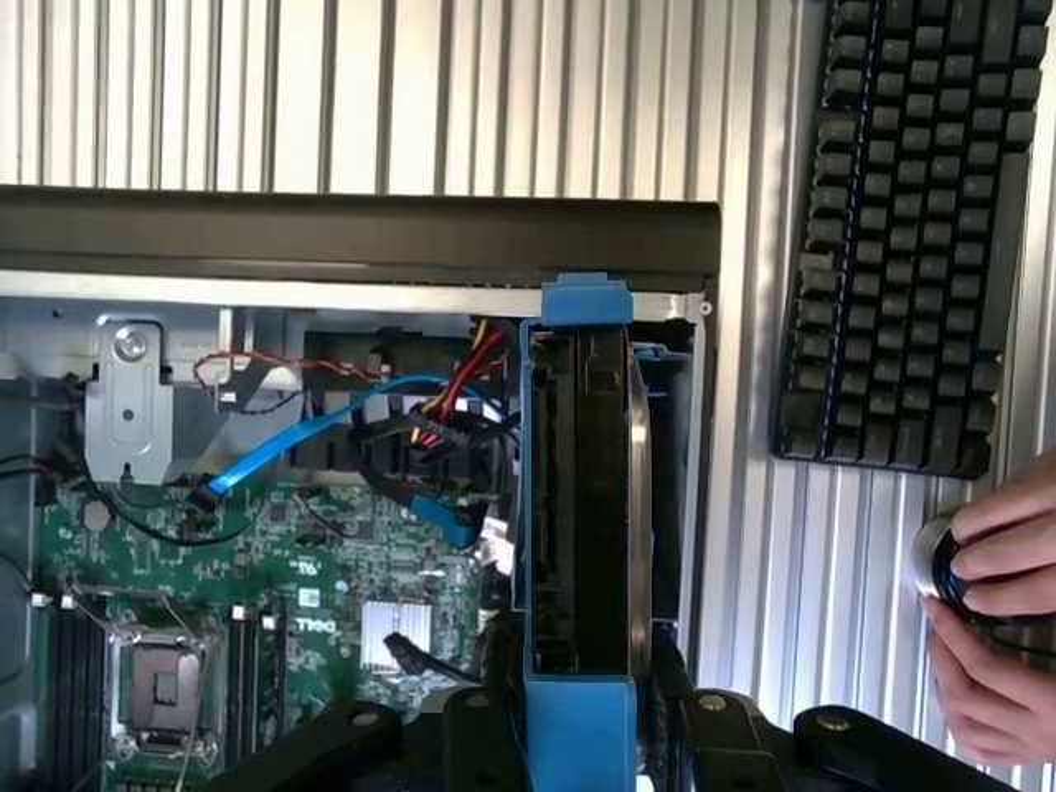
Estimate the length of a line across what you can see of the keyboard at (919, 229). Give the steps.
True size ≈ 11.6 cm
Edge pixels: (807, 214), (1013, 242)
Size in the image = √((1013 − 807)² + (242 − 214)²) = 208 px
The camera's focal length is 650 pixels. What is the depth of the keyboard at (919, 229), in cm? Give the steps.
Depth = focal length × true size ÷ size in the image = 650 × 11.6 ÷ 208 = 36.2 cm
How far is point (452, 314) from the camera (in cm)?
26.1
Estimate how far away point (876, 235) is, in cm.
37.8
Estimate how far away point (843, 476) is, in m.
0.415
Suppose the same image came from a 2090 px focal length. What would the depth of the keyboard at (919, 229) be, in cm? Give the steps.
Depth = focal length × true size ÷ size in the image = 2090 × 11.6 ÷ 208 = 116.6 cm
